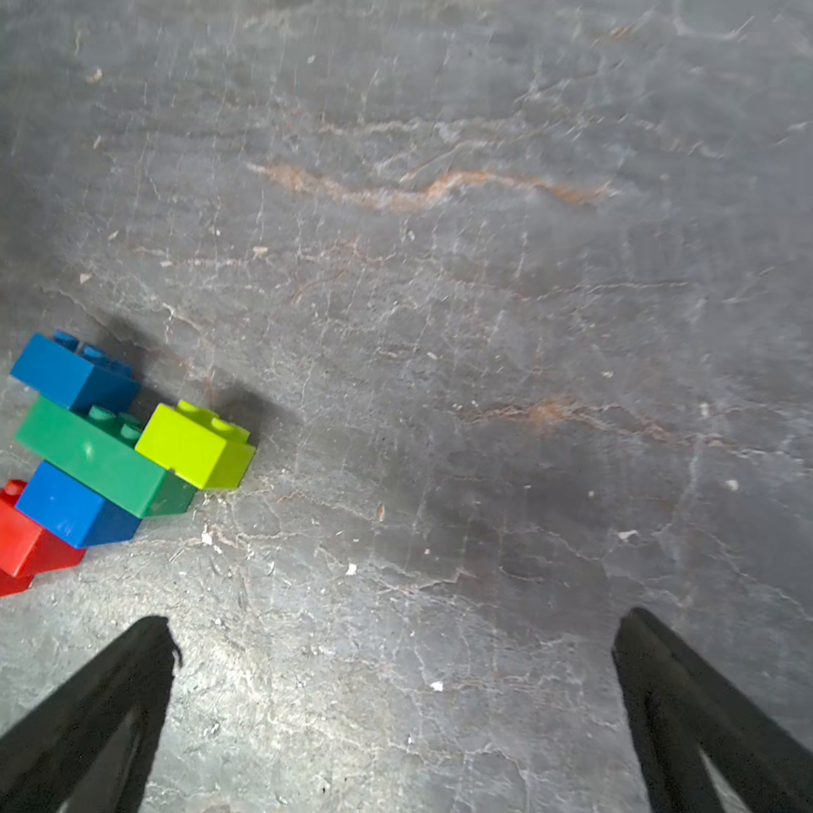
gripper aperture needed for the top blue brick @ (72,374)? approximately 26 mm
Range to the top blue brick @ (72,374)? approximately 183 mm
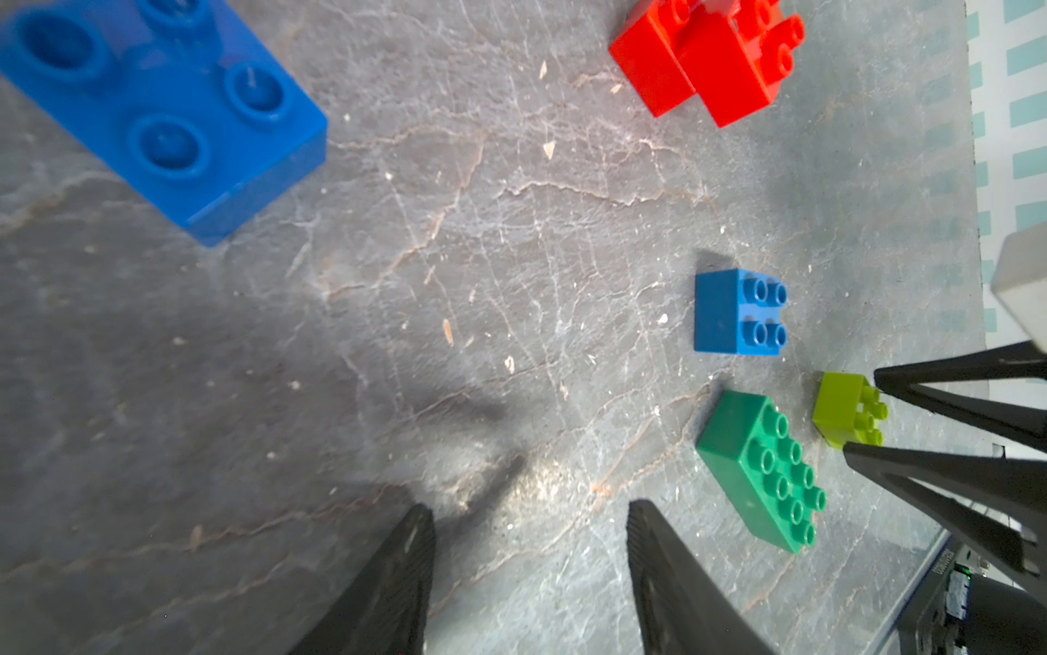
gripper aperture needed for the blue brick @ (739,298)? approximately 36 mm
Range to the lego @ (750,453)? approximately 148 mm
